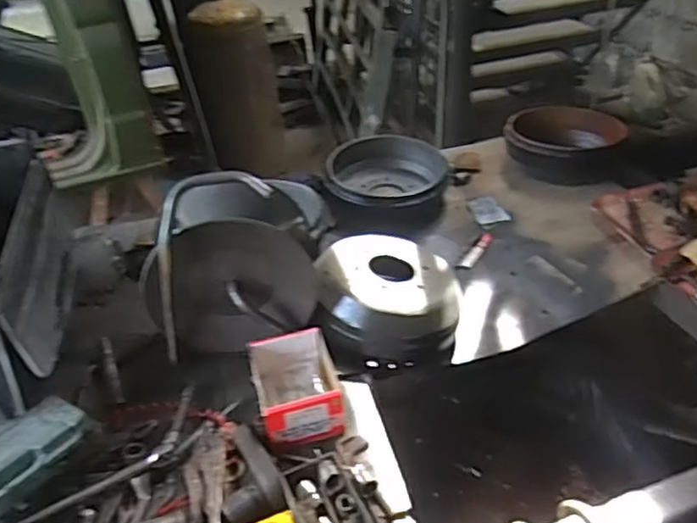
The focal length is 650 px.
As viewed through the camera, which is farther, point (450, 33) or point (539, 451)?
point (450, 33)

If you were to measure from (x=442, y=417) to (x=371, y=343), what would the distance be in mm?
650

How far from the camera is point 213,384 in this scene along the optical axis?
1.099 meters

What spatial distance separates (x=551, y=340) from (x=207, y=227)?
1076 mm

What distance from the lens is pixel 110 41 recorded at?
1.723 m

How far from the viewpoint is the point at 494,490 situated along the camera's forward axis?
1.570 m

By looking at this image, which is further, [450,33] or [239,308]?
[450,33]

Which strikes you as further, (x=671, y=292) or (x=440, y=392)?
(x=440, y=392)

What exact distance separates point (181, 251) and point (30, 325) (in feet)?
0.811

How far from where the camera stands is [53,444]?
2.871ft

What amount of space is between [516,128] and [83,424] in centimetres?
117.1

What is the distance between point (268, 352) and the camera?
1064 mm

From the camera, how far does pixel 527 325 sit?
122.2cm

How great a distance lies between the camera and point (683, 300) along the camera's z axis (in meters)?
1.146

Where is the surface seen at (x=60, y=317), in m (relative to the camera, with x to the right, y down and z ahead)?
(-0.487, 0.094, 1.120)

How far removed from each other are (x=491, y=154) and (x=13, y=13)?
5.732ft

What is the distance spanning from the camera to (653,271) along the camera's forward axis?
1.193 meters

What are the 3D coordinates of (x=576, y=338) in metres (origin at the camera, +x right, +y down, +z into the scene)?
(0.618, 0.208, 1.731)

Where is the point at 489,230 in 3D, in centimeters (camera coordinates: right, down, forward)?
(32.4, -7.3, 147.2)

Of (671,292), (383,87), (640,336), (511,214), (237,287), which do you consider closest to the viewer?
(237,287)

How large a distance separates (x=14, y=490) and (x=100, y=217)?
144.1 cm

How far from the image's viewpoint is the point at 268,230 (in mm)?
1062

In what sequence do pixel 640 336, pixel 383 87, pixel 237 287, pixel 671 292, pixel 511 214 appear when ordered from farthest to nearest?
pixel 383 87, pixel 640 336, pixel 511 214, pixel 671 292, pixel 237 287
